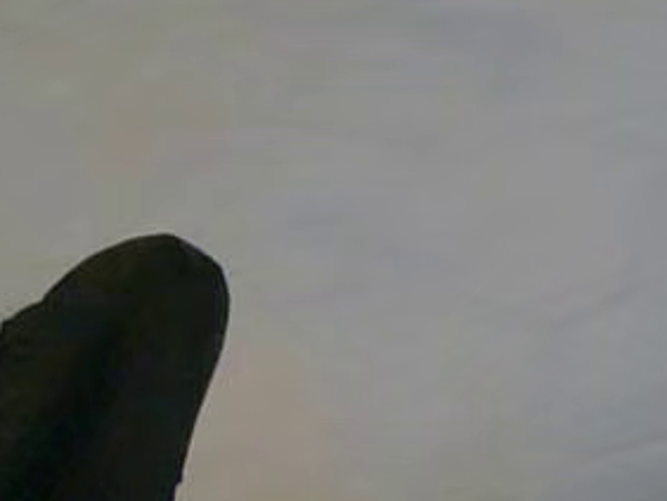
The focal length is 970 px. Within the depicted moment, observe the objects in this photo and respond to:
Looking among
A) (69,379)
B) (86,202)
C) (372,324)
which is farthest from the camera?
(86,202)

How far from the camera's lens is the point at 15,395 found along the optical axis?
0.072 m

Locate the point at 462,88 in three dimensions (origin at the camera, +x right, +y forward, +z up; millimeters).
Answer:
(67, 493, 83)

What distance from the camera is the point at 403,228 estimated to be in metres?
0.424

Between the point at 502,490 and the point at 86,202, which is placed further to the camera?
the point at 86,202

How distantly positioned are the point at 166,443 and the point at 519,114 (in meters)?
0.403

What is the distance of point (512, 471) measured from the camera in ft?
1.101

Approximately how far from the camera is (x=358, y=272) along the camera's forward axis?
16.12 inches

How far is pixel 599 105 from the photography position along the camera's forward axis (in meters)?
0.461

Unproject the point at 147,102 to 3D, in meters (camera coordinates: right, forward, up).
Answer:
(-0.100, 0.541, 0.080)

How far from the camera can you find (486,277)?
0.393m

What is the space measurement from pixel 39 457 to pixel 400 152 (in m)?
0.405

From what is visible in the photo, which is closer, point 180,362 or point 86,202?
point 180,362

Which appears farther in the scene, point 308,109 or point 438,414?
point 308,109

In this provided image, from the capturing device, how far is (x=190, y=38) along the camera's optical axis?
0.589 m

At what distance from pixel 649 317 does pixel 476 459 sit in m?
0.089

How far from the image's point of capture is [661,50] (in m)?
0.483

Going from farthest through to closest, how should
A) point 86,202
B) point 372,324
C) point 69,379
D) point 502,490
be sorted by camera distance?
point 86,202
point 372,324
point 502,490
point 69,379

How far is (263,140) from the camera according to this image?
1.620ft

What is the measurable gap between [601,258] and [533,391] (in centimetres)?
7.0

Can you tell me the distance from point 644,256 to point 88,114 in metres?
0.313

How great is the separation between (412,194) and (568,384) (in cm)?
12.6

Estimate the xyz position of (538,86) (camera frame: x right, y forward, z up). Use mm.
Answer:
(104, 482, 83)
